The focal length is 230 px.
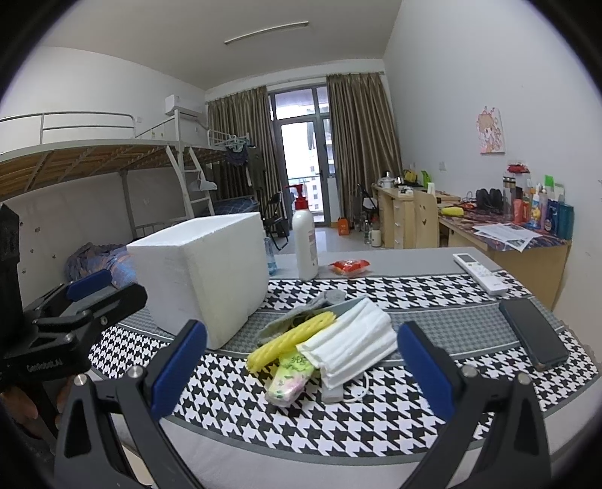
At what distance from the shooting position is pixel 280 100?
362.1 centimetres

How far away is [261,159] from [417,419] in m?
4.13

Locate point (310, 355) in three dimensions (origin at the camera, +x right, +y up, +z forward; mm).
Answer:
(10, -106, 232)

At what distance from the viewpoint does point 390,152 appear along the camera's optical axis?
343.1 centimetres

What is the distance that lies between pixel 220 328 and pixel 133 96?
3497 millimetres

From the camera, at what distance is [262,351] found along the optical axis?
23.8 cm

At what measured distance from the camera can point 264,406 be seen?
215 mm

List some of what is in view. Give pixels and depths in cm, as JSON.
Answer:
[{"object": "checked table", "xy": [376, 433], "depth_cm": 16.6}]

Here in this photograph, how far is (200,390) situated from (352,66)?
4645 millimetres

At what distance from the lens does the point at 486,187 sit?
3.943 feet

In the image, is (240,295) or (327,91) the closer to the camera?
(240,295)

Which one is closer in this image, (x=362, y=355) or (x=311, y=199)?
(x=362, y=355)

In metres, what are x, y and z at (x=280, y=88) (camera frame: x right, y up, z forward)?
(-0.384, 3.098, 3.419)

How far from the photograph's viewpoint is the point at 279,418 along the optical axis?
0.20 m

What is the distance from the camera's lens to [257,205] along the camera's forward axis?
3.81 meters

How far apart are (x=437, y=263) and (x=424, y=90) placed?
253.0 centimetres

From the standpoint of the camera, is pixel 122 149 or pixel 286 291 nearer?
pixel 286 291

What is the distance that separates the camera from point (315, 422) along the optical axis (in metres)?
0.19
